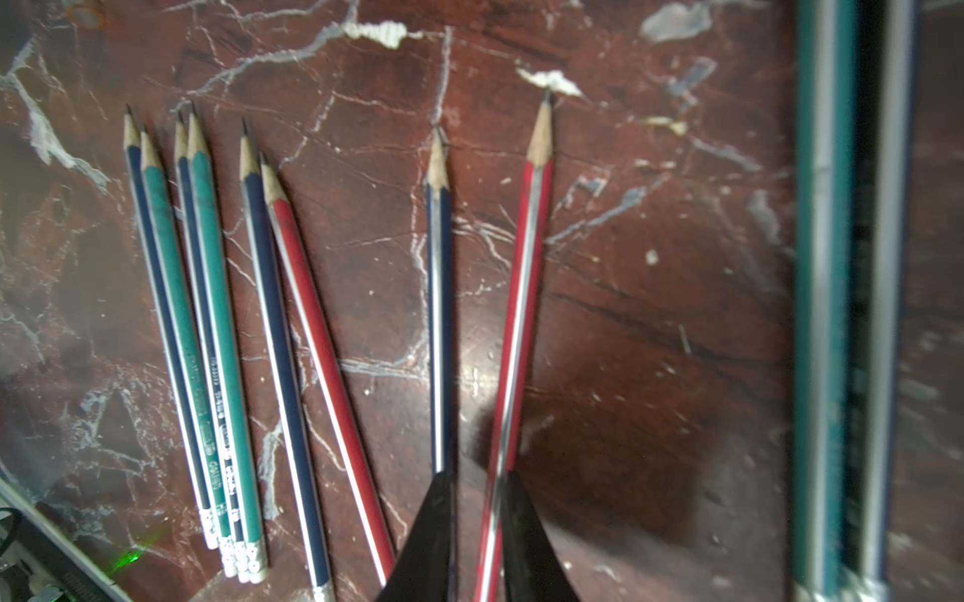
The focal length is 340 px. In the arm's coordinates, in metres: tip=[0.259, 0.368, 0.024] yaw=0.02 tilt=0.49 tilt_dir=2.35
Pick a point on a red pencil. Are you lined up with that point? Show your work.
Red pencil: at (537, 180)
Going straight down, the gripper lands at: (485, 471)
Offset right in the picture ≈ 0.014 m
Offset up in the picture ≈ 0.078 m
Picture right, in the arm's axes = (cos(yaw), sin(yaw)) = (cos(0.02), sin(0.02)) = (1.000, 0.020)
Picture up, in the arm's axes = (-sin(yaw), cos(yaw)) = (-0.020, 1.000)
Move = offset right × picture right + offset up × picture up = 0.014 × (1.000, 0.020) + 0.078 × (-0.020, 1.000) = (0.012, 0.078) m
Target = tip + move = (0.259, 0.368) + (0.012, 0.078) = (0.271, 0.446) m
Length of the move = √(0.012² + 0.078²) = 0.079 m
Lined up (within 0.02 m)? 0.079 ≥ 0.02, so no
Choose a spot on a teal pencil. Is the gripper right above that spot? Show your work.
Teal pencil: at (155, 182)
Going straight down, the gripper lands at: (485, 471)
Offset right in the picture ≈ -0.139 m
Offset up in the picture ≈ 0.087 m
Picture right, in the arm's axes = (cos(yaw), sin(yaw)) = (cos(0.02), sin(0.02)) = (1.000, 0.020)
Picture up, in the arm's axes = (-sin(yaw), cos(yaw)) = (-0.020, 1.000)
Move = offset right × picture right + offset up × picture up = -0.139 × (1.000, 0.020) + 0.087 × (-0.020, 1.000) = (-0.141, 0.084) m
Target = tip + move = (0.259, 0.368) + (-0.141, 0.084) = (0.118, 0.452) m
Length of the move = √((-0.141)² + 0.084²) = 0.164 m
Lined up (within 0.02 m)? 0.164 ≥ 0.02, so no
